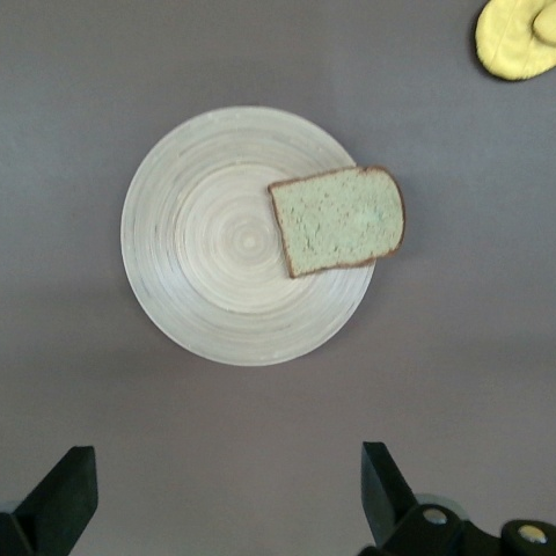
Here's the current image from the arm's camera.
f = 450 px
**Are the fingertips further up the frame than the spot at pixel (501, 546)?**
Yes.

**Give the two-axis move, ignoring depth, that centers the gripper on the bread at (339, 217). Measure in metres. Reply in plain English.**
About 0.099 metres right and 0.106 metres up.

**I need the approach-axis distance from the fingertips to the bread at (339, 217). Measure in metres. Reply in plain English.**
Roughly 0.349 metres ahead of the tips.

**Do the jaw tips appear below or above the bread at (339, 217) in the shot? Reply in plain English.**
In the shot, the jaw tips are below the bread at (339, 217).

